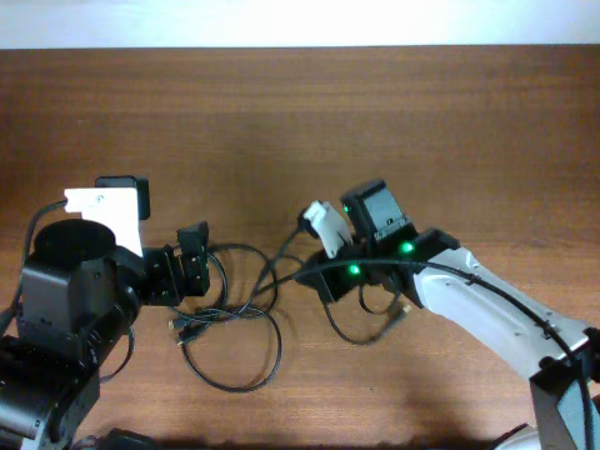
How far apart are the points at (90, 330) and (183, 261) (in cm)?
12.0
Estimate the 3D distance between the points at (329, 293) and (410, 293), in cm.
13.7
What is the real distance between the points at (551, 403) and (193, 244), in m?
0.331
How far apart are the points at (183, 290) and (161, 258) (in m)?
0.047
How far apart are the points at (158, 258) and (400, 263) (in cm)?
25.5
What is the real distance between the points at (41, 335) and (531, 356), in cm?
38.4
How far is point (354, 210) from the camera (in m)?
0.684
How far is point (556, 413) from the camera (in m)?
0.429
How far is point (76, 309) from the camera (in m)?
0.421
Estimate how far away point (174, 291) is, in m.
0.542
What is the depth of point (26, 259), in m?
0.399
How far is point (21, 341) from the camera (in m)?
0.435
